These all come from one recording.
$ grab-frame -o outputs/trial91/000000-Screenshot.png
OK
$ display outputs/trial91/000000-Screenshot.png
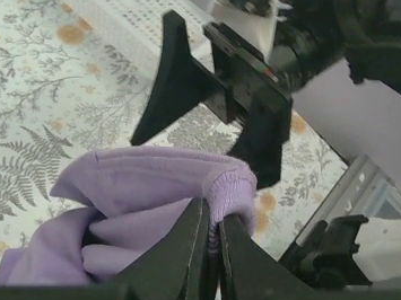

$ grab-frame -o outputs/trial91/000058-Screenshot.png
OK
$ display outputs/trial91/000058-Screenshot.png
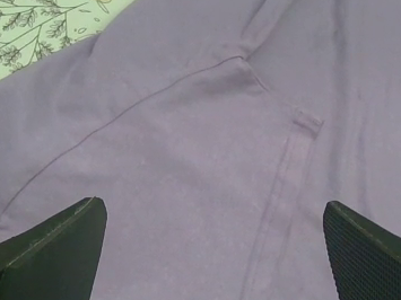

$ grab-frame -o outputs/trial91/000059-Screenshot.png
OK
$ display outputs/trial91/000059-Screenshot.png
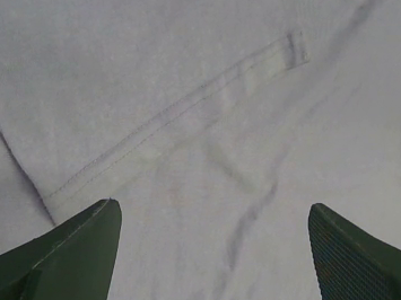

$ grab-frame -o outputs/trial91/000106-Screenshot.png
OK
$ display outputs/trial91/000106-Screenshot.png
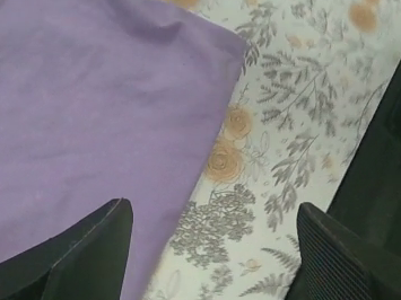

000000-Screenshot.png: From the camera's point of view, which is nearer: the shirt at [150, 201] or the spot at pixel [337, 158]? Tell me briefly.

The shirt at [150, 201] is the nearer one.

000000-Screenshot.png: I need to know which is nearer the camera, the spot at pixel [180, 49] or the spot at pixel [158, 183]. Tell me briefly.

the spot at pixel [158, 183]

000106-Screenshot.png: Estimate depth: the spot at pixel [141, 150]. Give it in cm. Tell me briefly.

Roughly 36.0 cm from the viewpoint.

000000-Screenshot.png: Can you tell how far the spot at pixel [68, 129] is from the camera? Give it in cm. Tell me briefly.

About 61.9 cm from the camera.

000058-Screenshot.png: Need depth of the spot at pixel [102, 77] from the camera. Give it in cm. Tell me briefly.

Roughly 30.9 cm from the viewpoint.

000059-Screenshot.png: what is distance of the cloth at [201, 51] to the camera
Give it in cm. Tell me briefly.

24.0 cm or so.

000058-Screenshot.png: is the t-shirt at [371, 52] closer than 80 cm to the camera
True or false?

true

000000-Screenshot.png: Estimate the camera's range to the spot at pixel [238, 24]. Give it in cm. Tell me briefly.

Close to 29.7 cm.

